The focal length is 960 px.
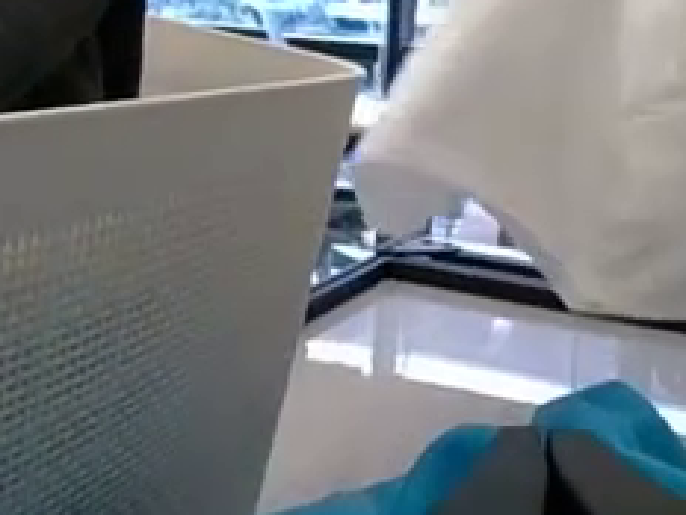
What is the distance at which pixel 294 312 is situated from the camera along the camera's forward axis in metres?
0.34

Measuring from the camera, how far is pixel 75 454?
0.840ft

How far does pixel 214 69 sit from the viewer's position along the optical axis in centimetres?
36.3

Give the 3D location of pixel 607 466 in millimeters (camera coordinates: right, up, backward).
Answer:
(25, -20, -89)

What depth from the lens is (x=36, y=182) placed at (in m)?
0.21

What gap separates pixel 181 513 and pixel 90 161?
140mm

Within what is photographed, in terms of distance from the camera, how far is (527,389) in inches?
25.00

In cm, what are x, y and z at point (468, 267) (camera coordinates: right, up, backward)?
(12.1, -1.1, -90.3)

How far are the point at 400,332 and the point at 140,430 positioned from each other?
0.48 m

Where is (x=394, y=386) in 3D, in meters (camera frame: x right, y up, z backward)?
(0.036, -0.086, -0.633)

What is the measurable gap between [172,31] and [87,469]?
0.18m

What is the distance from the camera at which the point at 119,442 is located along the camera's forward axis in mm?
272

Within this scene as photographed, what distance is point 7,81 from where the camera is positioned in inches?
9.81

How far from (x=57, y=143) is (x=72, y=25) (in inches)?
2.42

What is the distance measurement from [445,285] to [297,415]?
1.113 ft

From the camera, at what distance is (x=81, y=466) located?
0.26m

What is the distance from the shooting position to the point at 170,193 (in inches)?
10.09
